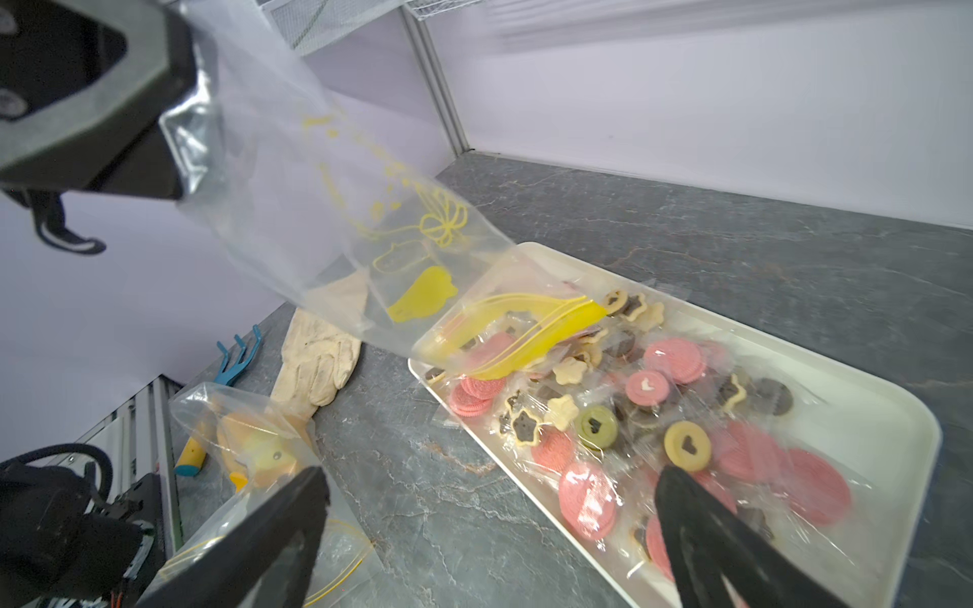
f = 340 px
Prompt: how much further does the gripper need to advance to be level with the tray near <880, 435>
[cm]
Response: 11.2 centimeters

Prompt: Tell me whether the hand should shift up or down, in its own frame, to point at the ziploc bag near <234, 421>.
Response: Down

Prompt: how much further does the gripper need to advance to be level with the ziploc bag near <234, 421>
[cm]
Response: 17.9 centimeters

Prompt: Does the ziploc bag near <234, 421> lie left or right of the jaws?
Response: Left

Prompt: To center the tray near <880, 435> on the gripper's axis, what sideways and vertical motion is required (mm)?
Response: 273 millimeters to the right, 101 millimeters down

